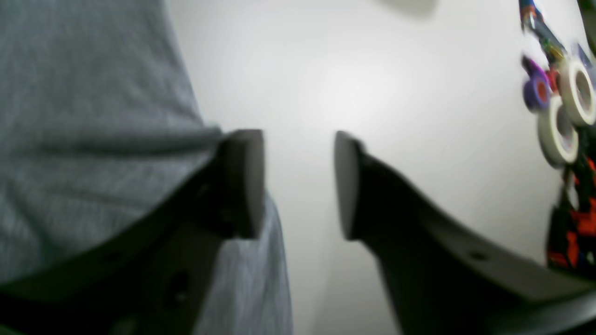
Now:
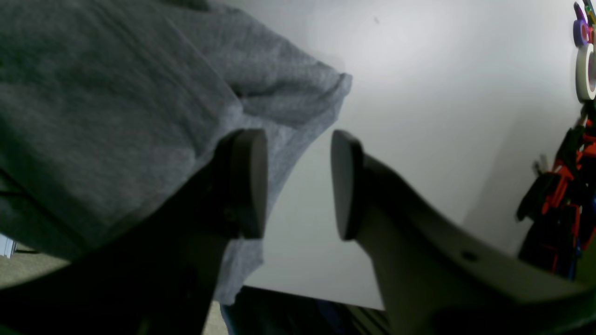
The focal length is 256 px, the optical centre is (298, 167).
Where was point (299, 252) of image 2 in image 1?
out of view
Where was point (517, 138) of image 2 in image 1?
hidden
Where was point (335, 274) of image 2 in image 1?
out of view
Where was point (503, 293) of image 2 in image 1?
on the gripper
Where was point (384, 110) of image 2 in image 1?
out of view
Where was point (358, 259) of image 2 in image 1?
out of view
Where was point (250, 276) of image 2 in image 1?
out of view
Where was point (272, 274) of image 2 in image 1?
out of view
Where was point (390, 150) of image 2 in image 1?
out of view
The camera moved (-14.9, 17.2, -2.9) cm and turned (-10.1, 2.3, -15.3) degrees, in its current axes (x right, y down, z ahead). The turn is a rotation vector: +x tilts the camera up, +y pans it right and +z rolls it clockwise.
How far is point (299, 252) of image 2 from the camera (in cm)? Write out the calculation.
Match in image 1: out of view, so can't triangulate
Depth by eye ≈ 25.2 cm
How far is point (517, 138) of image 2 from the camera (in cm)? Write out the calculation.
Match in image 1: hidden, so can't triangulate
Depth by eye ≈ 41.8 cm
